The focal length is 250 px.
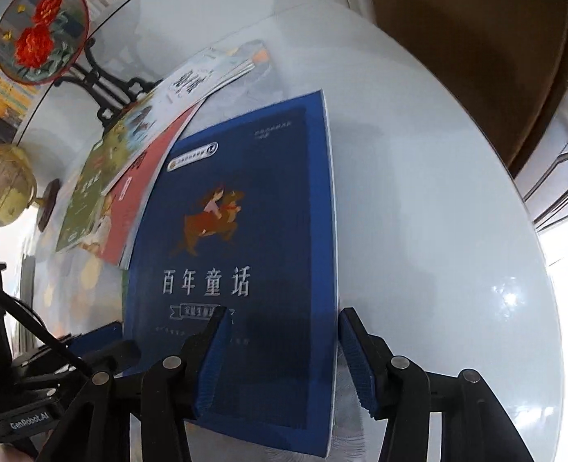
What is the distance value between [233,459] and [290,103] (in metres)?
0.249

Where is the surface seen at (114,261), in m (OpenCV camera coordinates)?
(-0.153, 0.025, 0.191)

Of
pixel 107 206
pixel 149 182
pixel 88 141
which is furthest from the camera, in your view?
pixel 88 141

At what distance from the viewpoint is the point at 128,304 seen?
171 mm

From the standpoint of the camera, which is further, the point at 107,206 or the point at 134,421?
the point at 107,206

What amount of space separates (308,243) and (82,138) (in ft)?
1.936

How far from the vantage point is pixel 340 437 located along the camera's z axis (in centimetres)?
9.8

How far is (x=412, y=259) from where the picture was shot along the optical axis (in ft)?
0.411

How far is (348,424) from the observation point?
100mm

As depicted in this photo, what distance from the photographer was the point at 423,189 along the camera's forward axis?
13.7 cm

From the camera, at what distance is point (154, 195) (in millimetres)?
199

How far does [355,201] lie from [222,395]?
0.137 meters

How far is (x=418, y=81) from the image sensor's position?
166 millimetres

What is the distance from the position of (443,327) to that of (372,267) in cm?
5.3

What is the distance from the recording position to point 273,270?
0.430 feet

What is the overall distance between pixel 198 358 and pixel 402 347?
99mm

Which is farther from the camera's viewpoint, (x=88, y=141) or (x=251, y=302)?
(x=88, y=141)

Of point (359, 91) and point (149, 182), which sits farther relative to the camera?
point (149, 182)

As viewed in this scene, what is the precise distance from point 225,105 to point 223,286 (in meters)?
0.179

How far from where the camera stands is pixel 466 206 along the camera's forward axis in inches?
4.87

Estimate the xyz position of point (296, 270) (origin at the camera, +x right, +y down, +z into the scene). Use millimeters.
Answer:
(7, 20, 126)

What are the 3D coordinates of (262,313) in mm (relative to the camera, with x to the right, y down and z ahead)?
(-11, 43, 125)

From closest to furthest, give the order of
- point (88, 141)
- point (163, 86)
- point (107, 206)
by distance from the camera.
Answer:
point (107, 206) → point (163, 86) → point (88, 141)
